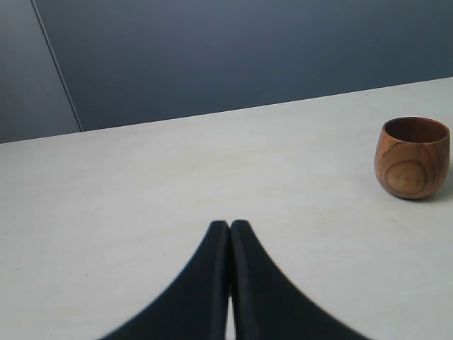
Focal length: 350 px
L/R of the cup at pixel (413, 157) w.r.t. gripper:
right
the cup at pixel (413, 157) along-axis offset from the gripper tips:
0.239 m
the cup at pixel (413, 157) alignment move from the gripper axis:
right 0.193 m, then down 0.059 m
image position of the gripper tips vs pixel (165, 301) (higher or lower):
higher
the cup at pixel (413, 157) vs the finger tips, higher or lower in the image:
higher
